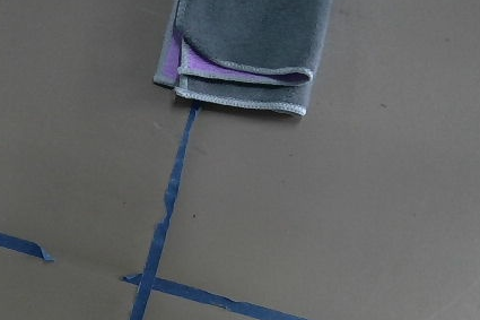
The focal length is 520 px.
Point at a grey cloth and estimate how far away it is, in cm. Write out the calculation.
Location: (249, 23)
Opposite edges: (177, 5), (325, 36)
Size in the image = √((325 - 177)² + (36 - 5)²) = 151 px
Actual size ≈ 11.4 cm
Distance from the camera = focal length × actual size / size in the image = 520 × 11.4 / 151 = 39.3 cm
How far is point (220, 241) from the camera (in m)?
0.400
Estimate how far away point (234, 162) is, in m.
0.405
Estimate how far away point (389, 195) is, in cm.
40.0
